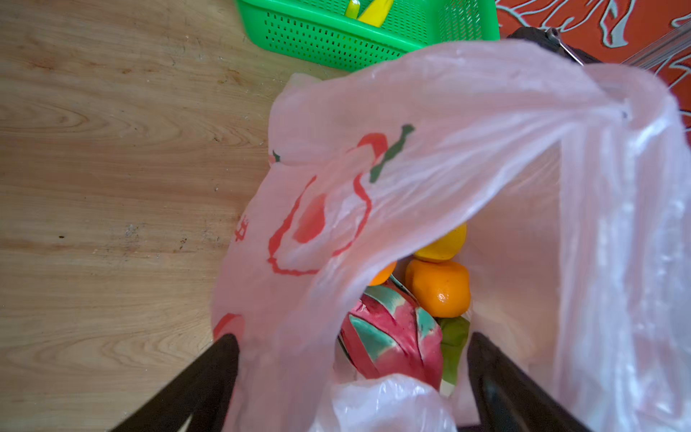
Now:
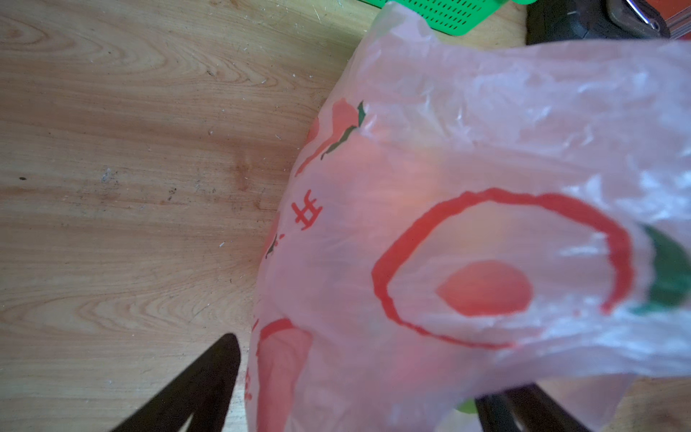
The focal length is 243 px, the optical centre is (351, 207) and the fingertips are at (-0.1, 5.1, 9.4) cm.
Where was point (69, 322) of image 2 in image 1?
[93, 359]
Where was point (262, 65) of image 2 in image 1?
[260, 130]
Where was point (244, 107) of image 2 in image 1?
[245, 166]
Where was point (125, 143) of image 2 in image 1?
[145, 202]
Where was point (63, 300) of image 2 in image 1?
[89, 340]
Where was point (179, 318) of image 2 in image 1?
[186, 353]
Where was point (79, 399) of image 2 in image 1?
[98, 429]
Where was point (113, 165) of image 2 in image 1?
[135, 222]
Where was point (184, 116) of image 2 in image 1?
[195, 176]
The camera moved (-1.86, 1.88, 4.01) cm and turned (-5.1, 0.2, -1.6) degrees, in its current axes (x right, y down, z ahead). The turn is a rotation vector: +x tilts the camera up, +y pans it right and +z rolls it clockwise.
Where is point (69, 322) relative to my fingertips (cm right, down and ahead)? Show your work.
In image 1: (93, 359)
Lens distortion: small
Corrected for the turn = (93, 359) rotated by (5.1, -0.2, 1.6) degrees = (100, 324)
Disparity in x = 100 - 69 = 31 px
Pixels from centre = 100 - 351 = -251 px
Depth = (focal length · move right - pixels from centre · move ahead) / disparity = (243 · (-1.86) - (-251) · 4.01) / 31 = (-451.98 - (-1006.51)) / 31 = 554.53 / 31 = 17.9 cm
Right of the camera ≈ -20.8 cm
Down from the camera ≈ 8.0 cm
From the fingertips = (right, down, depth) - fingertips = (-20.8, 8.0, 17.9) - (-0.1, 5.1, 9.4) = (-20.7, 2.9, 8.5) cm
If I closed now, would that point be between the fingertips? no
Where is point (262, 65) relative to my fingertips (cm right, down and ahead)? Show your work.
In image 1: (260, 130)
Lens distortion: small, but non-square pixels can throw off triangulation
Depth ≈ 25.6 cm
Right of the camera ≈ -9.4 cm
Down from the camera ≈ -14.0 cm
From the fingertips = (right, down, depth) - fingertips = (-9.4, -14.0, 25.6) - (-0.1, 5.1, 9.4) = (-9.3, -19.1, 16.2) cm
If I closed now, would that point be between the fingertips? no
